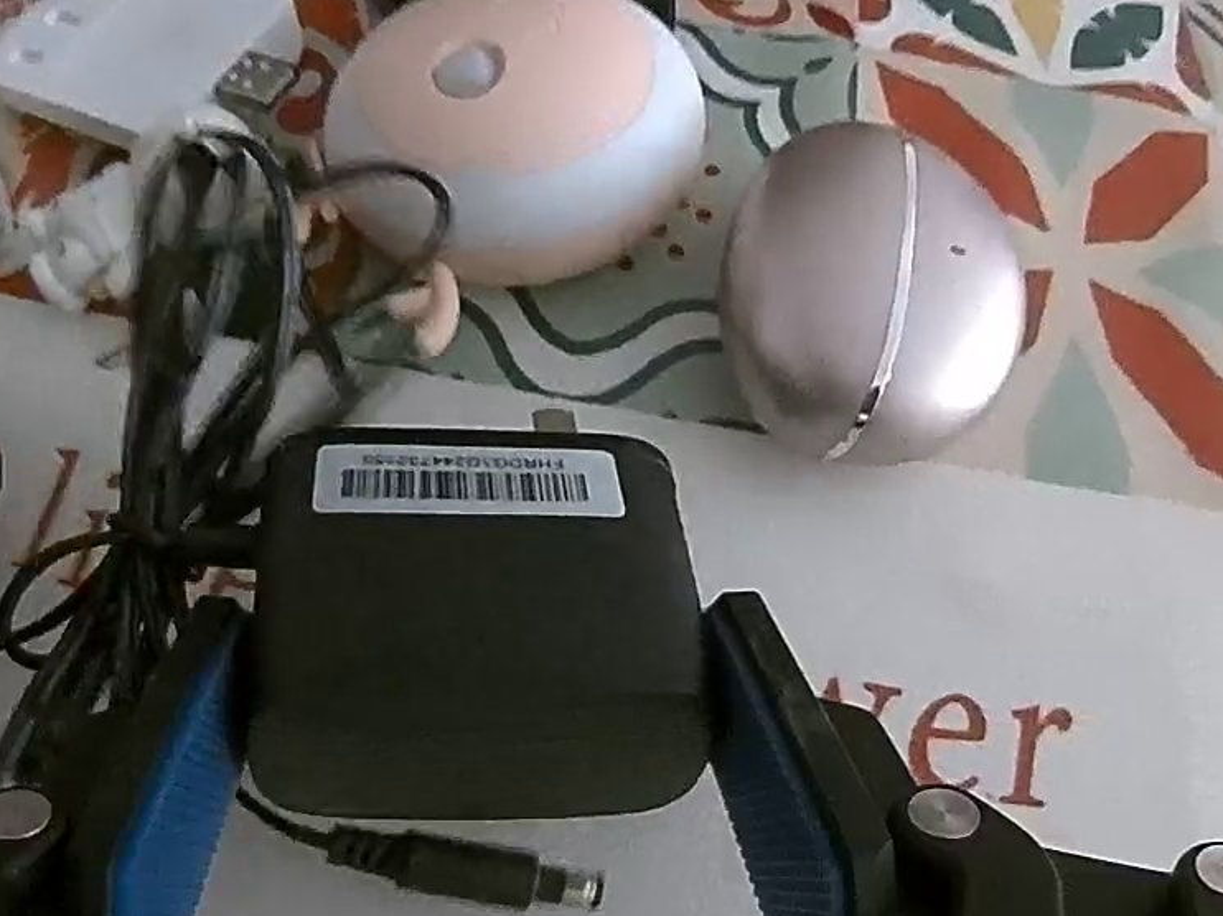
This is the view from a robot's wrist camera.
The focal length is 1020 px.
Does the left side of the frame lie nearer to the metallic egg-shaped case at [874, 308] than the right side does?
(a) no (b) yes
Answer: (a) no
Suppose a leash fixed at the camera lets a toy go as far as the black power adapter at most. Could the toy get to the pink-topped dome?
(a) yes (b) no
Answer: (b) no
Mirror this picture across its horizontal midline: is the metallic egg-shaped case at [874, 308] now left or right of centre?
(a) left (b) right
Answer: (b) right
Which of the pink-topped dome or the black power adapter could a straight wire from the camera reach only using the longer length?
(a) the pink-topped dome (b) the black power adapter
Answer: (a) the pink-topped dome
